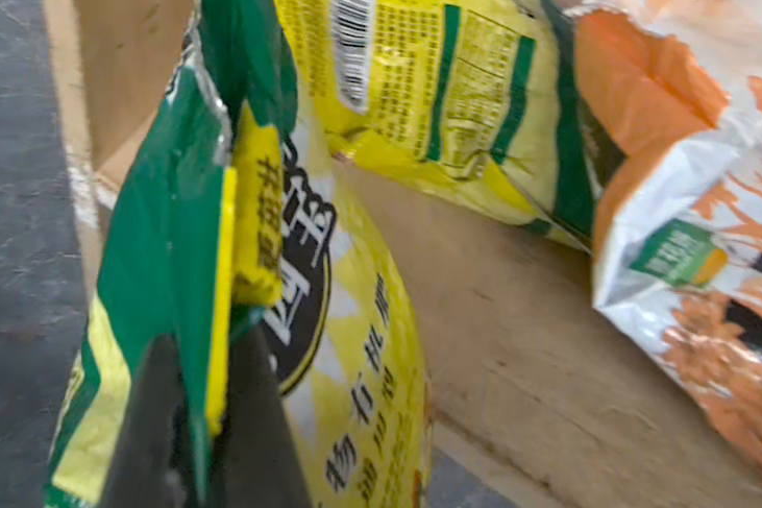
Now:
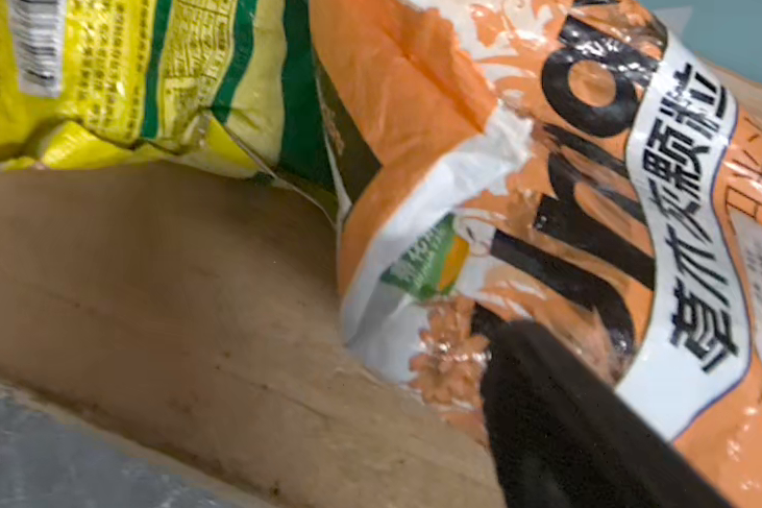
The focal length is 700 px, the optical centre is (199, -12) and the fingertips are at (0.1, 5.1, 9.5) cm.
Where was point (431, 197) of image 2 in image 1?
[670, 179]
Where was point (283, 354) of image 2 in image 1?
[556, 377]
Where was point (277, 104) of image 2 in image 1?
[551, 157]
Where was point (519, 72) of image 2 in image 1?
out of view
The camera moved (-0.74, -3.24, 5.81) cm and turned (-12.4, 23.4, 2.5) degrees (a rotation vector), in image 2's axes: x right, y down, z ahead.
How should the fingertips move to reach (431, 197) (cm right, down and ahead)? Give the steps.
Same point in image 1: (670, 179)
Lens distortion: small
Corrected for the turn = (670, 179) rotated by (12.4, -23.4, -2.5) degrees = (325, -7)
Disparity in y = -7 - 197 = -204 px
Pixels from centre = -7 - (-12) = 5 px
Depth = (focal length · move down - pixels from centre · move ahead) / disparity = (700 · (-3.24) - 5 · 5.81) / (-204) = (-2268 - 29.05) / (-204) = -2297.05 / (-204) = 11.3 cm
Right of the camera ≈ 3.7 cm
Down from the camera ≈ 3.2 cm
From the fingertips = (right, down, depth) - fingertips = (3.7, 3.2, 11.3) - (0.1, 5.1, 9.5) = (3.6, -1.9, 1.8) cm
Is that point where the fingertips would close? no
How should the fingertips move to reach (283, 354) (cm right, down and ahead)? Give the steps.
Same point in image 1: (556, 377)
Lens distortion: small
Corrected for the turn = (556, 377) rotated by (12.4, -23.4, -2.5) degrees = (238, 160)
Disparity in y = 160 - 354 = -194 px
Pixels from centre = 160 - (-12) = 172 px
Depth = (focal length · move down - pixels from centre · move ahead) / disparity = (700 · (-3.24) - 172 · 5.81) / (-194) = (-2268 - 999.32) / (-194) = -3267.32 / (-194) = 16.8 cm
Right of the camera ≈ 2.0 cm
Down from the camera ≈ 8.3 cm
From the fingertips = (right, down, depth) - fingertips = (2.0, 8.3, 16.8) - (0.1, 5.1, 9.5) = (1.9, 3.2, 7.3) cm
Is that point where the fingertips would close? no
